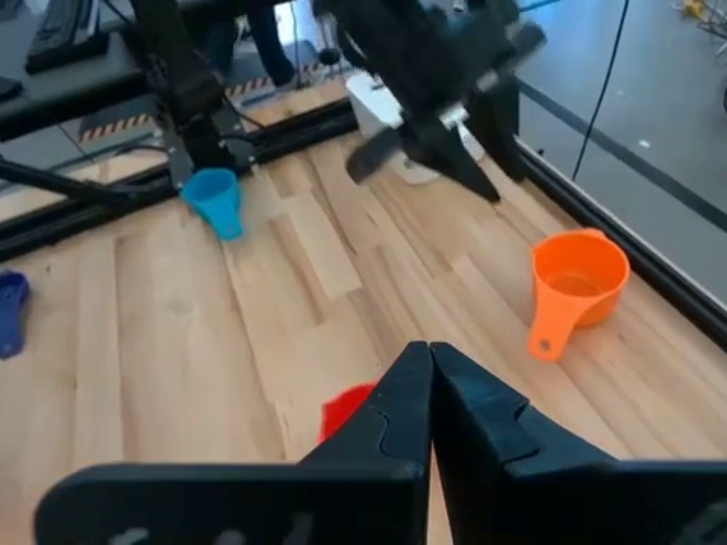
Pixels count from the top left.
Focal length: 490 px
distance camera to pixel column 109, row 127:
96.6 cm
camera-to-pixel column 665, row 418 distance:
38.5 cm
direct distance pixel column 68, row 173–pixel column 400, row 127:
70.6 cm
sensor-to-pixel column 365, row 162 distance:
34.6 cm
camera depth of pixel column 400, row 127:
36.2 cm
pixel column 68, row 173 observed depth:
83.8 cm
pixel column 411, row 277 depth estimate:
54.0 cm
